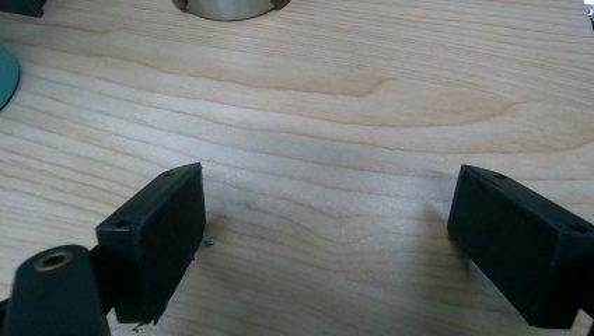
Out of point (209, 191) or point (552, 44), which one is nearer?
point (209, 191)

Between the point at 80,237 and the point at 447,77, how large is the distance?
0.500 feet

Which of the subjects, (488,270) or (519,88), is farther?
(519,88)

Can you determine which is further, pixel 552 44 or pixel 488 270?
pixel 552 44

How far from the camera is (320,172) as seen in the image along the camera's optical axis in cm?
11.0

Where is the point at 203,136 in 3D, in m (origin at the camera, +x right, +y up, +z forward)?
(-0.036, 0.012, 0.118)

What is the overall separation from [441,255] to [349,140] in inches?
1.97

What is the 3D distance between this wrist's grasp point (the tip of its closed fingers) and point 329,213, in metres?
0.01

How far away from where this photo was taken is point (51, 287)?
49 millimetres

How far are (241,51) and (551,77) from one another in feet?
0.44

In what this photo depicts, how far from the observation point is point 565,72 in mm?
130

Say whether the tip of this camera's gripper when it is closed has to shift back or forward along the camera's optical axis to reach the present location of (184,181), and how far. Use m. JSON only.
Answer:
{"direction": "back", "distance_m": 0.035}

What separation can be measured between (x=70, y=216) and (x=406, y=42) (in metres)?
0.15

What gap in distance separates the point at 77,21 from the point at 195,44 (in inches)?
2.52

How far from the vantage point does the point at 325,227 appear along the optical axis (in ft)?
0.33

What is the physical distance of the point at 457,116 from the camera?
120 millimetres

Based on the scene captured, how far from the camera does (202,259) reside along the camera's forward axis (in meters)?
0.10

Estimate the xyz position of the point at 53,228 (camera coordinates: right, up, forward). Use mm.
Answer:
(-81, -21, 101)

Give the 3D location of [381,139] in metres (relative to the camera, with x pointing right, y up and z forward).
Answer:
(0.032, 0.011, 0.116)

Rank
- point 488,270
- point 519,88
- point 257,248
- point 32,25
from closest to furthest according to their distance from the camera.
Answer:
point 488,270 → point 257,248 → point 519,88 → point 32,25

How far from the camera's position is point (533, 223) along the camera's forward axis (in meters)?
0.06

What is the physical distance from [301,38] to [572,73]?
118 millimetres

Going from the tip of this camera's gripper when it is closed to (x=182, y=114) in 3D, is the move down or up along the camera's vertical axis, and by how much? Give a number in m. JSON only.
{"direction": "up", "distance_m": 0.028}

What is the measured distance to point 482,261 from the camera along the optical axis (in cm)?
7.6

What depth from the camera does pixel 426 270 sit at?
0.307ft

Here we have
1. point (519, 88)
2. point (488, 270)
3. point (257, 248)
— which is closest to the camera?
point (488, 270)

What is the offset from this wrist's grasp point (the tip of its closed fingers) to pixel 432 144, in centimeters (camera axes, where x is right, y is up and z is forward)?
(4.2, 1.5, 0.2)
